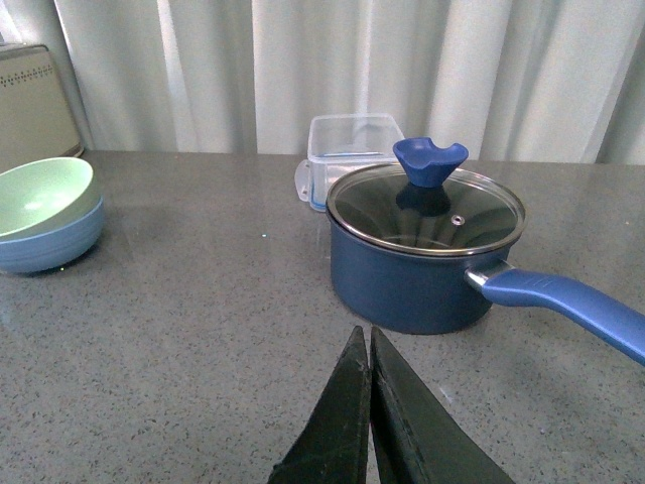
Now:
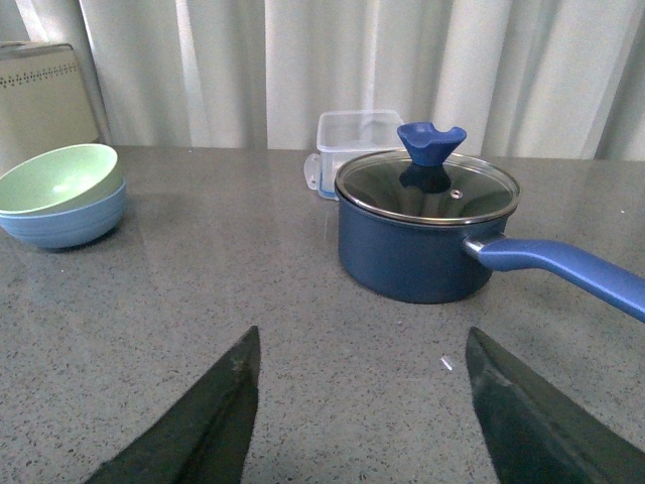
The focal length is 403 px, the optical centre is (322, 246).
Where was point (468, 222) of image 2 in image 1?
[470, 253]
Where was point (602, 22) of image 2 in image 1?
[606, 21]
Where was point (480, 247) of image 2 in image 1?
[483, 280]
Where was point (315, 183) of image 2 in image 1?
[307, 193]
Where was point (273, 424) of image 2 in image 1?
out of view
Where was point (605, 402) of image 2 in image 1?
[620, 453]
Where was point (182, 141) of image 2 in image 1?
[168, 146]
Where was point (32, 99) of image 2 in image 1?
[4, 105]
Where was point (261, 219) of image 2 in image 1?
[249, 235]
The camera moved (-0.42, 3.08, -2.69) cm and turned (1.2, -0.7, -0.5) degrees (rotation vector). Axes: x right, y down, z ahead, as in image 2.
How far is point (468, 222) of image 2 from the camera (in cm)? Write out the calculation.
Same point in image 1: (470, 253)
Lens distortion: small
With the camera's turn undone = (470, 253) rotated by (-1.2, 0.7, 0.5) degrees = (476, 263)
Shift in y = 263 − 222 = 41 px
Pixels from centre = 263 − 246 = 17 px
Depth = (focal length × move down − pixels from centre × move ahead) / shift = (403 × 3.08 − 17 × (-2.69)) / 41 = (1241.24 − (-45.73)) / 41 = 1286.97 / 41 = 31.4 cm
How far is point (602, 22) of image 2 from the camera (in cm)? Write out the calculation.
Same point in image 1: (606, 21)
Lens distortion: small
With the camera's turn undone = (606, 21) rotated by (-1.2, 0.7, 0.5) degrees = (612, 33)
Shift in y = 33 − 22 = 11 px
Pixels from centre = 33 − 246 = -213 px
Depth = (focal length × move down − pixels from centre × move ahead) / shift = (403 × 3.08 − (-213) × (-2.69)) / 11 = (1241.24 − 572.97) / 11 = 668.27 / 11 = 60.8 cm
